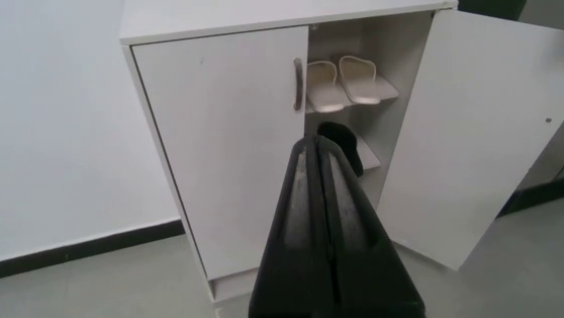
> The spot at column 460, row 96 is how far from the camera?
(a) 55 cm
(b) 26 cm
a
> Could you estimate how far the spot at column 137, row 112 is from the camera?
(a) 72 cm
(b) 297 cm
(c) 115 cm
(d) 185 cm
a
> Is distance camera to the spot at column 232, row 62 smaller than 62 cm?
(a) Yes
(b) No
a
> Which is the more distant of the spot at column 468, row 99 and the spot at column 389, row 100?
(a) the spot at column 468, row 99
(b) the spot at column 389, row 100
b
